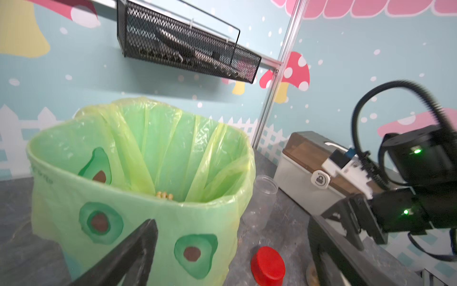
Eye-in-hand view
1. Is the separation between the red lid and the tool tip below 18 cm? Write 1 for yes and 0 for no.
0
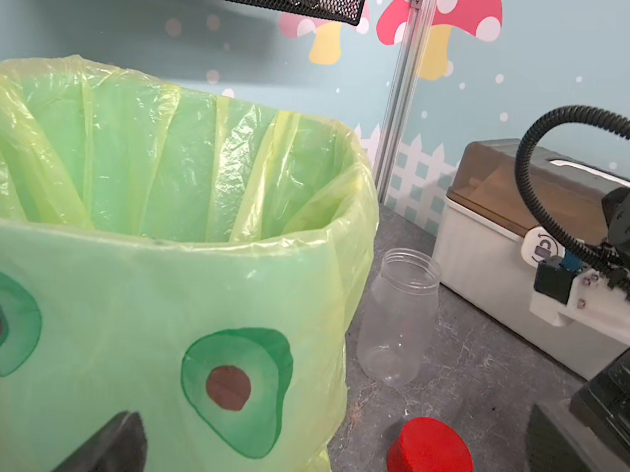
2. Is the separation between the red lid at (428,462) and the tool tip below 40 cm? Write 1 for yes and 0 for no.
1
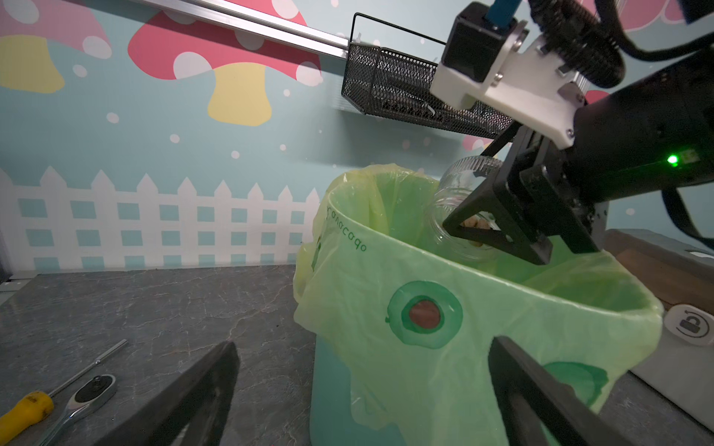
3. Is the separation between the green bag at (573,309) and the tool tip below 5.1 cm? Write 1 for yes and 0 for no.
0
